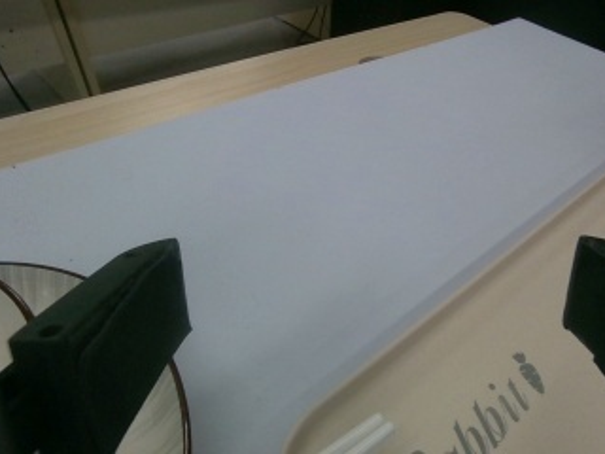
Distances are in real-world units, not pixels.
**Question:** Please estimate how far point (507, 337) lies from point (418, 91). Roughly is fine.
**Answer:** 26 cm

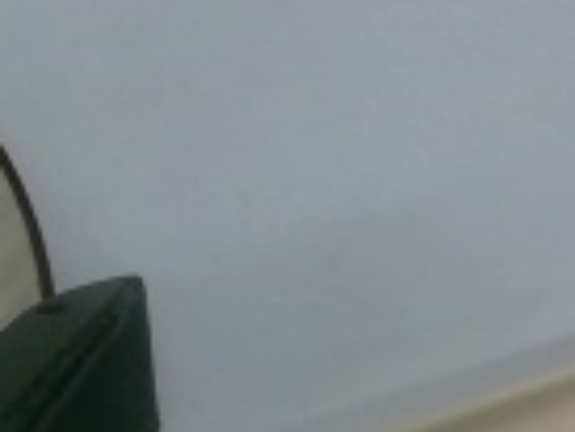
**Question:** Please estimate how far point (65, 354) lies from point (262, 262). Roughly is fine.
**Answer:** 13 cm

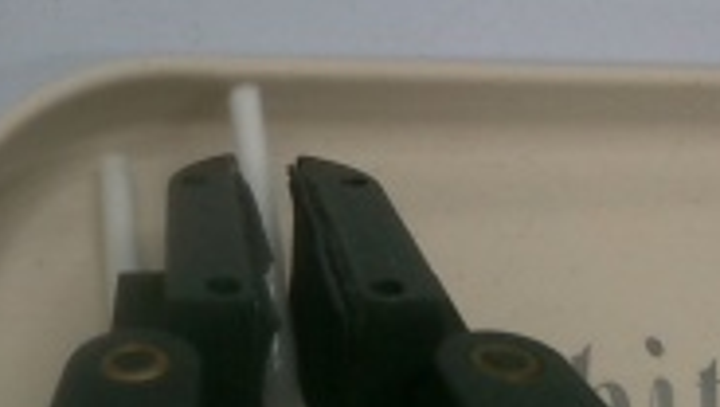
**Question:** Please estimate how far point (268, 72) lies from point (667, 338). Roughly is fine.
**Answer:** 7 cm

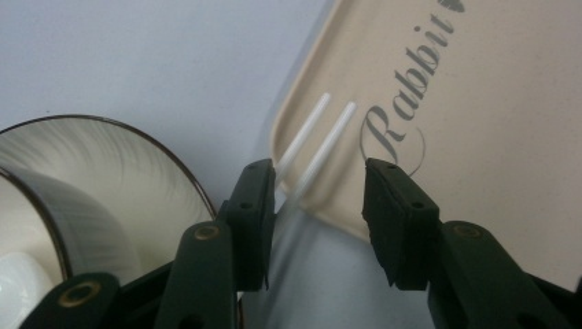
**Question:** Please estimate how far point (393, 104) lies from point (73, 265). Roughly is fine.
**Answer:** 14 cm

